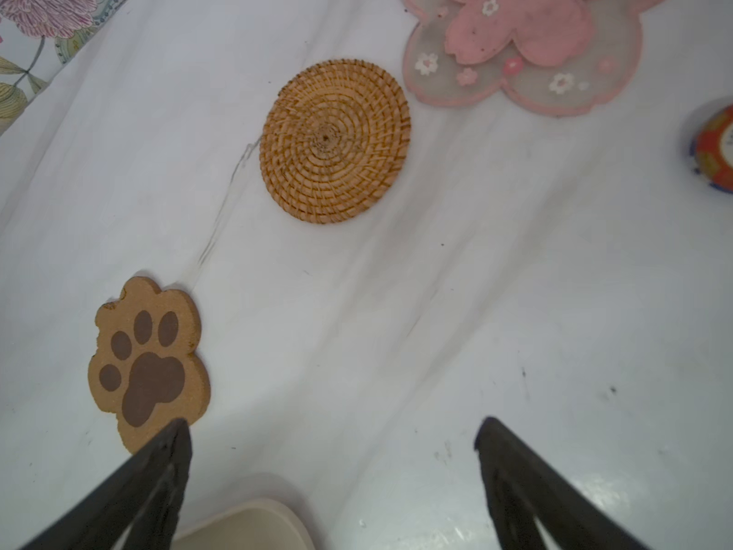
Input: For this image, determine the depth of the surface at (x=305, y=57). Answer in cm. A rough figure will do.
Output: 22 centimeters
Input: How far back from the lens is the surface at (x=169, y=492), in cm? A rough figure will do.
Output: 8 centimeters
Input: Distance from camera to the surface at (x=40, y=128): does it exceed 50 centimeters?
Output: no
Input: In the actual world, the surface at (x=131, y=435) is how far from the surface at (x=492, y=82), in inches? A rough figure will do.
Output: 13 inches
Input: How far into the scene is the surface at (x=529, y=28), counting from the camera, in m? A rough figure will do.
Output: 0.18 meters
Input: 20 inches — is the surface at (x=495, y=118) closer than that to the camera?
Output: yes
